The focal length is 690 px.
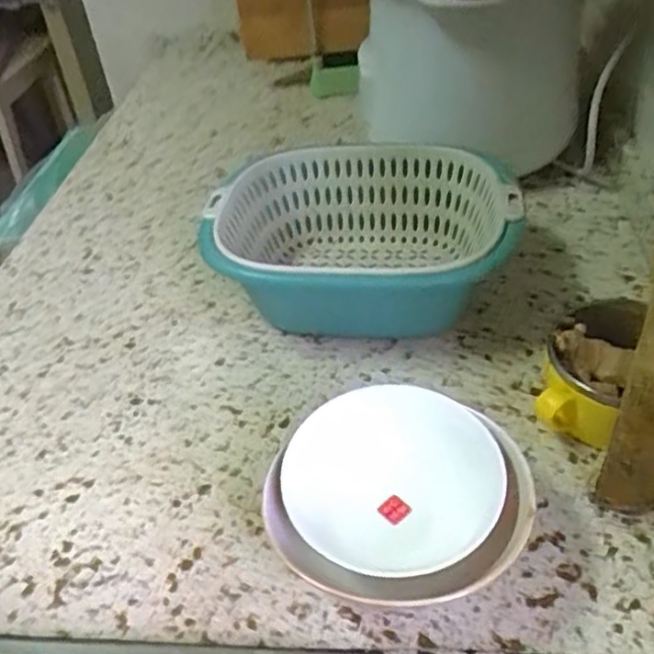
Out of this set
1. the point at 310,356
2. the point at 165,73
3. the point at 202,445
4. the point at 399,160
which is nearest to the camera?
the point at 202,445

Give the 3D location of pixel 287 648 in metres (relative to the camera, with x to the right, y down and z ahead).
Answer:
(-0.020, 0.166, 0.359)

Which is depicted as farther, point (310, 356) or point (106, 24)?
point (106, 24)

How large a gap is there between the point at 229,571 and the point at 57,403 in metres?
0.202

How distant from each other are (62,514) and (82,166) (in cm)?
49.8

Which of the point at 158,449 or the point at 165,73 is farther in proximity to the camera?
the point at 165,73

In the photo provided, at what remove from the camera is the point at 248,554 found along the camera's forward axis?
1.324 ft

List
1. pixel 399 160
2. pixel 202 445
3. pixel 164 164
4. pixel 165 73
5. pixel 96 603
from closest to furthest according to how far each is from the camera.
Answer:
pixel 96 603
pixel 202 445
pixel 399 160
pixel 164 164
pixel 165 73

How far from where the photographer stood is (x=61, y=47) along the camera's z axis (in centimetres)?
212.8

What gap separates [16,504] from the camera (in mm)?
446

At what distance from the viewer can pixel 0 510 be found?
1.455 feet

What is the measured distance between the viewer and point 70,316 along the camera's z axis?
1.933 ft

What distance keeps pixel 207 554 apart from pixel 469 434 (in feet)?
0.550

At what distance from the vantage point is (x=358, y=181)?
60.3 cm

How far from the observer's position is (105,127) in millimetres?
861

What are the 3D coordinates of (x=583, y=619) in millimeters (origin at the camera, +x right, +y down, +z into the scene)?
(132, 151, 358)

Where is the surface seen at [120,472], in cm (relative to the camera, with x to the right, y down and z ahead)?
(-13.6, 9.6, 45.8)

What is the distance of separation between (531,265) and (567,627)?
12.26 inches

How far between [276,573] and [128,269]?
0.343 metres

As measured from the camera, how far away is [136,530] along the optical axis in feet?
1.391

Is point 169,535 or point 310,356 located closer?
point 169,535

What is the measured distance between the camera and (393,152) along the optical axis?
1.953 ft

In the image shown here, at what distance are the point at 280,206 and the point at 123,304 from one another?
0.160 meters
